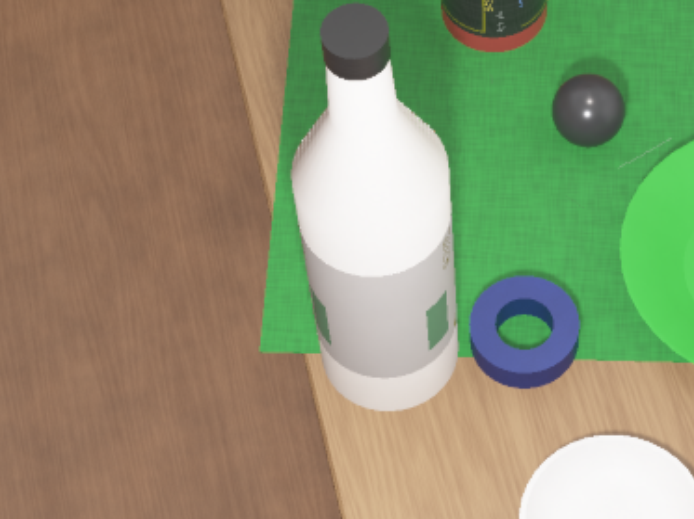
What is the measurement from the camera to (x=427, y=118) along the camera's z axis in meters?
1.301

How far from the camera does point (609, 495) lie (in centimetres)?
116.9

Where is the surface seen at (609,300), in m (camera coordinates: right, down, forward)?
(0.147, 0.023, 1.232)

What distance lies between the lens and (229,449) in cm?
197.0

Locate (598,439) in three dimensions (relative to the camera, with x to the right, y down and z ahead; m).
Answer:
(0.133, 0.096, 1.169)

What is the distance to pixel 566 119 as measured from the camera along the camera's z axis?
49.44 inches

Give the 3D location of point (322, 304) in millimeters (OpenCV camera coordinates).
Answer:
(-12, 23, 1130)

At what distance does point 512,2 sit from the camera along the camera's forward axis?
1280 mm

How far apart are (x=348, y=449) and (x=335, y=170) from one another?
0.223m

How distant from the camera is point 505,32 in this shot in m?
1.304

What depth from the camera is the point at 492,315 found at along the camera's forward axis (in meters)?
1.211

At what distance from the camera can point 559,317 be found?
120.7 centimetres

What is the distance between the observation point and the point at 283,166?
1.291m
